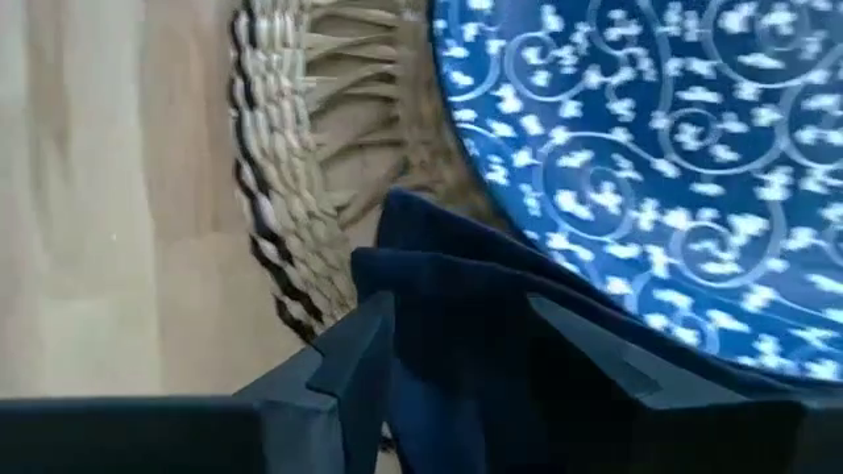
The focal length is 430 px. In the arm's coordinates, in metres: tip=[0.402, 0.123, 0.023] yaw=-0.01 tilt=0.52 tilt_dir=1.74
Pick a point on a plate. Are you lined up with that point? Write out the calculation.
Plate: at (646, 109)
Going straight down, the gripper lands at: (459, 310)
Offset right in the picture ≈ 0.058 m
Offset up in the picture ≈ 0.063 m
Picture right, in the arm's axes = (cos(yaw), sin(yaw)) = (cos(-0.01), sin(-0.01)) = (1.000, -0.010)
Picture up, in the arm's axes = (-sin(yaw), cos(yaw)) = (0.010, 1.000)
Move = offset right × picture right + offset up × picture up = 0.058 × (1.000, -0.010) + 0.063 × (0.010, 1.000) = (0.059, 0.062) m
New position = tip + move = (0.402, 0.123) + (0.059, 0.062) = (0.461, 0.185) m
Length of the move = √(0.059² + 0.062²) = 0.086 m
Lined up (within 0.02 m)? 0.086 ≥ 0.02, so no
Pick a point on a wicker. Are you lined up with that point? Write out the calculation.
Wicker: at (297, 37)
Going straight down, the gripper lands at: (459, 310)
Offset right in the picture ≈ -0.058 m
Offset up in the picture ≈ 0.098 m
Picture right, in the arm's axes = (cos(yaw), sin(yaw)) = (cos(-0.01), sin(-0.01)) = (1.000, -0.010)
Picture up, in the arm's axes = (-sin(yaw), cos(yaw)) = (0.010, 1.000)
Move = offset right × picture right + offset up × picture up = -0.058 × (1.000, -0.010) + 0.098 × (0.010, 1.000) = (-0.057, 0.099) m
New position = tip + move = (0.402, 0.123) + (-0.057, 0.099) = (0.345, 0.222) m
Length of the move = √((-0.057)² + 0.099²) = 0.114 m
Lined up (within 0.02 m)? 0.114 ≥ 0.02, so no
